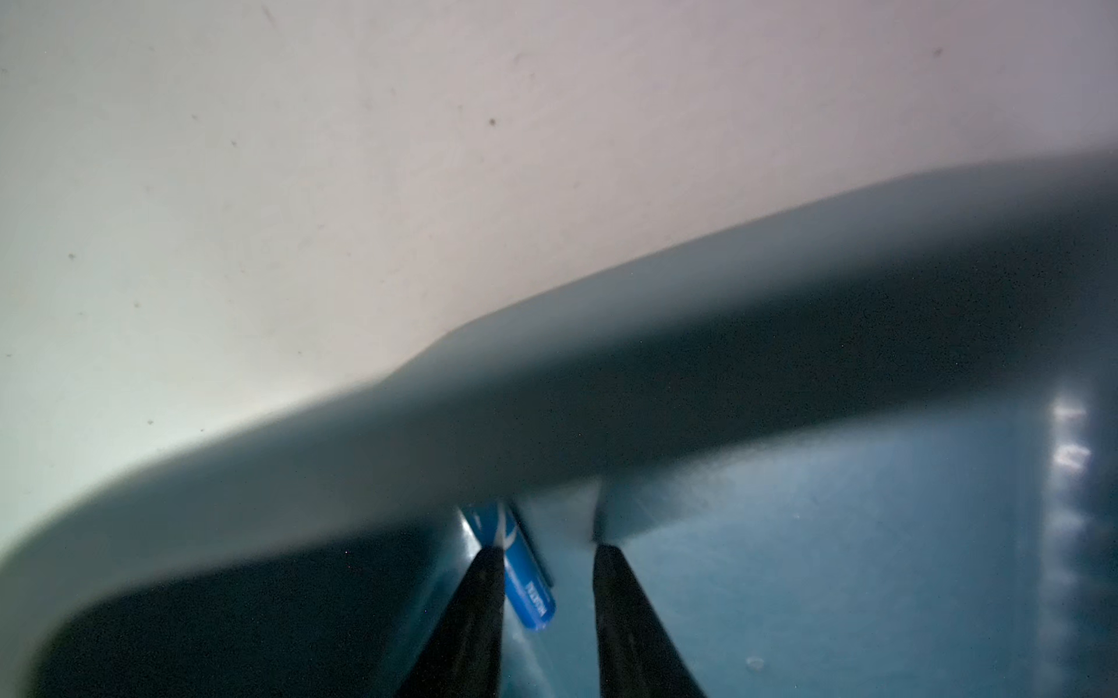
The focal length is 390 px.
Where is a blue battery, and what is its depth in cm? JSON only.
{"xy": [491, 519], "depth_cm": 10.0}
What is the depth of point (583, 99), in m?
0.066
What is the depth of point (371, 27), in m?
0.066
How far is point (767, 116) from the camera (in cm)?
6.3
